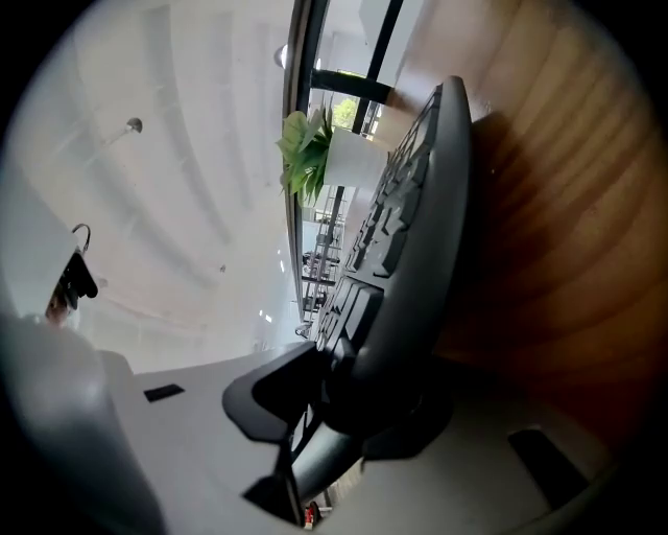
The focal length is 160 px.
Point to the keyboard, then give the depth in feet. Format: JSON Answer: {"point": [427, 230], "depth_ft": 0.2}
